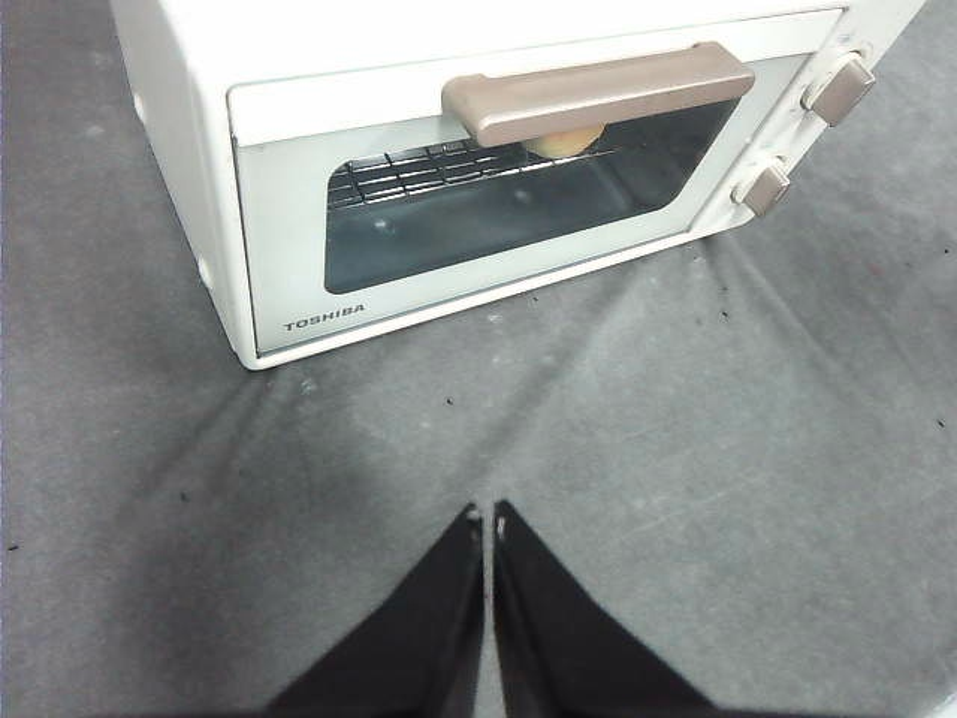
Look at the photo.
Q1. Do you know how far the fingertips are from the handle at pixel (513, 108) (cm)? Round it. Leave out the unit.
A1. 16

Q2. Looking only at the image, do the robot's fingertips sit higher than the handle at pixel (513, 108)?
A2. no

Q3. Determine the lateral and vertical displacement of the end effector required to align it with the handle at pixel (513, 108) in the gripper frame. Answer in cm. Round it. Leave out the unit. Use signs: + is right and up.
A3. 1, 7

